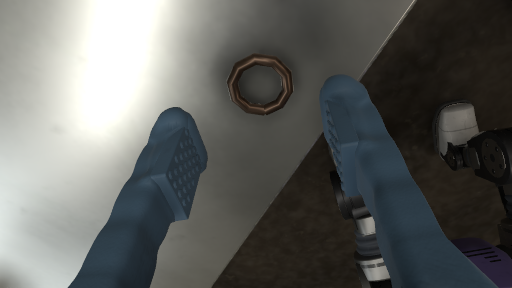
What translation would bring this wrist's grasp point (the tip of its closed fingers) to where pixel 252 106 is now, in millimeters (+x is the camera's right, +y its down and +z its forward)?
(-3, -11, 33)

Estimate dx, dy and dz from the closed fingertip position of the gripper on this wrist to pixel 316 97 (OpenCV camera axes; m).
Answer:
(0.030, -0.016, 0.035)

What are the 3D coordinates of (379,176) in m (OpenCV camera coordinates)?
(0.032, 0.008, 0.085)

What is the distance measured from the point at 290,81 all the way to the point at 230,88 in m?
0.029

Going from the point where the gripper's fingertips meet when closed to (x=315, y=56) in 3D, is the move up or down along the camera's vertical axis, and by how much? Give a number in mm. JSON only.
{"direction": "up", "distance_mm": 34}

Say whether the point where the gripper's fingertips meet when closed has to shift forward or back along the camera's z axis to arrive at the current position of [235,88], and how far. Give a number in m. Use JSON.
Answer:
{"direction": "forward", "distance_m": 0.027}

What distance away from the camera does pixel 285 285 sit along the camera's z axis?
1.599 m

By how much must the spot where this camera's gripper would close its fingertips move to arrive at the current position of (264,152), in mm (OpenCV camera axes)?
(3, 13, 56)

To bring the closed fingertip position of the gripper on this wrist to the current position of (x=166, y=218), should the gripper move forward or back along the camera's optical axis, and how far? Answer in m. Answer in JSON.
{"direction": "back", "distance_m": 0.027}

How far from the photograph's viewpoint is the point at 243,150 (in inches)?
7.52

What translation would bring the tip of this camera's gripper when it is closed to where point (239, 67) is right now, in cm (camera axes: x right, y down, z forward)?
(-0.9, -2.8, 2.0)

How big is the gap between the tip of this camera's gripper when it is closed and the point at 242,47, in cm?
4.4

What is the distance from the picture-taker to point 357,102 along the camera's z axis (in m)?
0.112

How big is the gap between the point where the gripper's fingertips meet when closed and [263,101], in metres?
0.040

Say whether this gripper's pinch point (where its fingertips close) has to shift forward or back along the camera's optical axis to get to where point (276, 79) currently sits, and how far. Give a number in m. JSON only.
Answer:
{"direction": "forward", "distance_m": 0.029}

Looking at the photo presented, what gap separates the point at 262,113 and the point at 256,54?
3.1cm

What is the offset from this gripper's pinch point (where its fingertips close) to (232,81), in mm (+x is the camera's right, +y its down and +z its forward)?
(-13, -22, 24)

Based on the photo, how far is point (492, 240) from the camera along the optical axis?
1371 millimetres

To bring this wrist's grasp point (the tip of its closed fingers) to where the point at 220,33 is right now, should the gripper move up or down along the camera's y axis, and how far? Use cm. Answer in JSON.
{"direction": "up", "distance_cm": 4.3}

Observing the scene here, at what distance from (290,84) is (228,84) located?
30mm
